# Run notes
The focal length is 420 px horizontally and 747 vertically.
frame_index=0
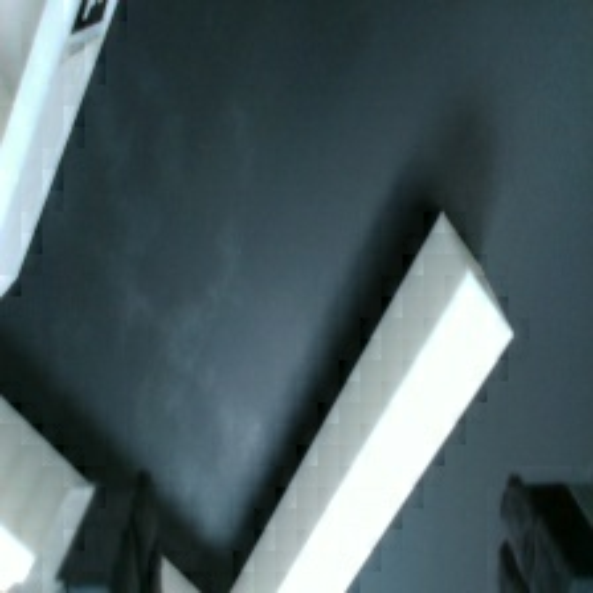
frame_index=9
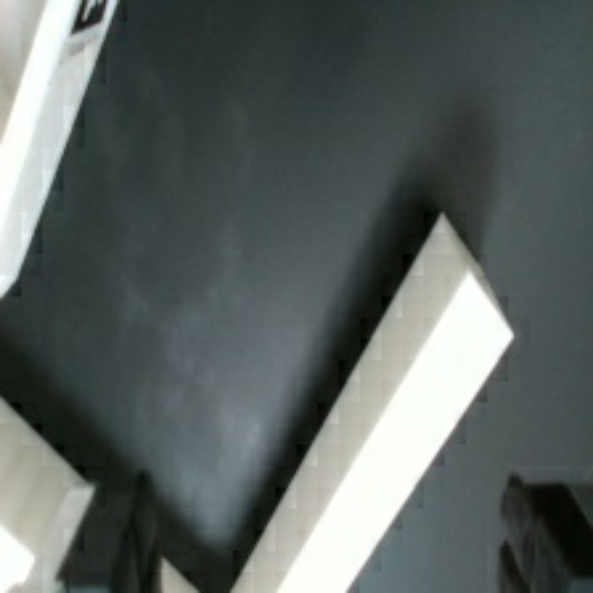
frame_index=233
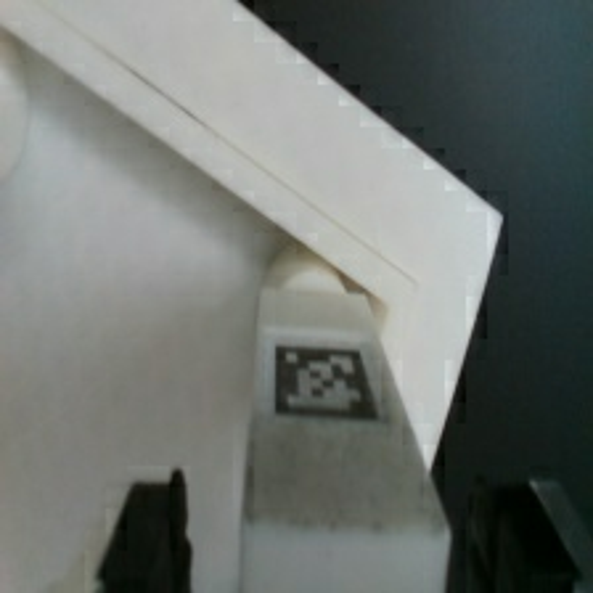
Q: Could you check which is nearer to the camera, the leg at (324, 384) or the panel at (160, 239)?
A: The leg.
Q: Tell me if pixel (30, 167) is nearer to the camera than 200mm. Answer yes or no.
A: Yes.
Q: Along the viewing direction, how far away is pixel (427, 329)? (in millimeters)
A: 129mm.
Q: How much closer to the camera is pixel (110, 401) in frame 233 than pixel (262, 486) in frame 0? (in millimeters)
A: 33mm.
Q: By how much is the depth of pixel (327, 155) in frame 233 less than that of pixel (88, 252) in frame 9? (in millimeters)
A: 41mm.
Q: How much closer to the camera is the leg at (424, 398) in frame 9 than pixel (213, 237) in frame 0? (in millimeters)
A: 21mm.
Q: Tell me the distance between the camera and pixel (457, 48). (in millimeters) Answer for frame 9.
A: 140mm.
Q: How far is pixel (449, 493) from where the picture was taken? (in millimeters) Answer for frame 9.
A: 185mm.
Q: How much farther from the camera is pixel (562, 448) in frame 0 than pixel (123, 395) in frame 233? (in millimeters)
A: 27mm.
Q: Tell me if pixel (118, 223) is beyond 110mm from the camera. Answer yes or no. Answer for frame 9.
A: Yes.
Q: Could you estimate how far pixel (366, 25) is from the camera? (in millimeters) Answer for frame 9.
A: 139mm.
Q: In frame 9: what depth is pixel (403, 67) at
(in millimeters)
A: 142mm.
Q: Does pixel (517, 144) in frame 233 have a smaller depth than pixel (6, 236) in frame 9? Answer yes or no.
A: No.
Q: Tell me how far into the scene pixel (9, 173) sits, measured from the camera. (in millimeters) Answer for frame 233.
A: 136mm.
